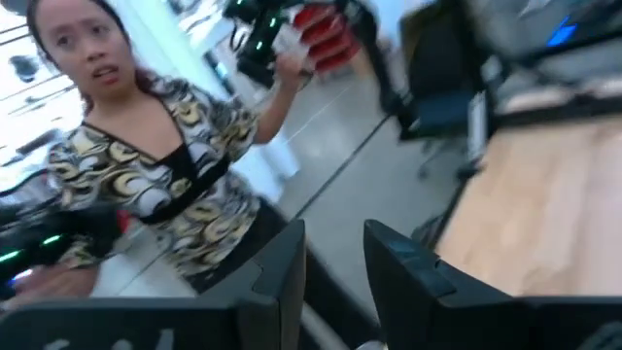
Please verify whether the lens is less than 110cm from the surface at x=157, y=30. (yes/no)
No
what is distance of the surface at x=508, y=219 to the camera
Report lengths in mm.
Close to 558mm.
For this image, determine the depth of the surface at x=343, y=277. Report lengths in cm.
Estimated at 184.3cm.
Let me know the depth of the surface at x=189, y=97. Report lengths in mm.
768mm.
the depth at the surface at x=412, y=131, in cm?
Roughly 97.0cm.
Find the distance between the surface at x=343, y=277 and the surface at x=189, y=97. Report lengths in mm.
Just about 1417mm.
